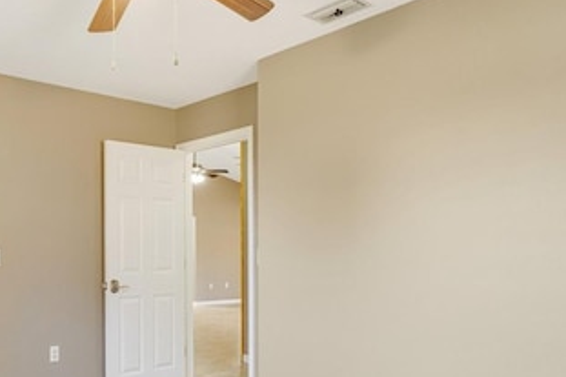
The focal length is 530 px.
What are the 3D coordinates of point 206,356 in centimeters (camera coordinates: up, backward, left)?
(-200, -608, 91)

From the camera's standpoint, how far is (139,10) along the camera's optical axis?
2888 millimetres

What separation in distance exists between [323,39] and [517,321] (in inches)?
76.2

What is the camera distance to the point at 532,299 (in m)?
2.63

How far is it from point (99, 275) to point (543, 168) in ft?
10.1

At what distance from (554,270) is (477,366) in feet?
1.86

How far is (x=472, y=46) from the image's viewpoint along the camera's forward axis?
295 cm

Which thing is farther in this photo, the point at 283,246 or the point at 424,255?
the point at 283,246

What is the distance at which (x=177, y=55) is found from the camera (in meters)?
3.58

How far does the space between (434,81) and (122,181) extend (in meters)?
2.44

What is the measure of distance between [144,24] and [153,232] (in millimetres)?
1888

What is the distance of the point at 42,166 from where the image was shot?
152 inches

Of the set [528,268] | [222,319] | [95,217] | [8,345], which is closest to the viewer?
[528,268]

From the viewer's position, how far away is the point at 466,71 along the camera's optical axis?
2.95 m

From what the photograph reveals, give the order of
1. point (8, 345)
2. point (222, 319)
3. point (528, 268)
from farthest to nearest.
point (222, 319) → point (8, 345) → point (528, 268)

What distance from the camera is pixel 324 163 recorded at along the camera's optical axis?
343 cm

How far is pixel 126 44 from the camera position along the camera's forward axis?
3.34m

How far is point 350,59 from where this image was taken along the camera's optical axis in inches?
133

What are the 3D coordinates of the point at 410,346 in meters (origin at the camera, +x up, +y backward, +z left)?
(-0.86, -2.95, -0.66)

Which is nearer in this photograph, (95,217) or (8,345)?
(8,345)

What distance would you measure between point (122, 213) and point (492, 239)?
2.70 metres

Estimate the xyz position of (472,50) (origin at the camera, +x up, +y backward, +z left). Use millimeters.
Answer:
(641, -2944, -867)

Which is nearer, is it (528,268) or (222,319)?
(528,268)
